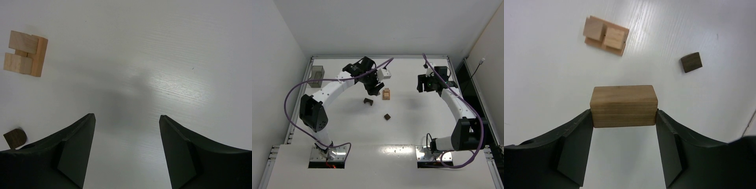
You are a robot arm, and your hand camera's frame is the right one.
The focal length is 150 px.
In real life, the tan wooden bar at (623, 106) is about 0.06 m long.
The real-world width of the tan wooden bar at (623, 106) is close to 0.04 m.
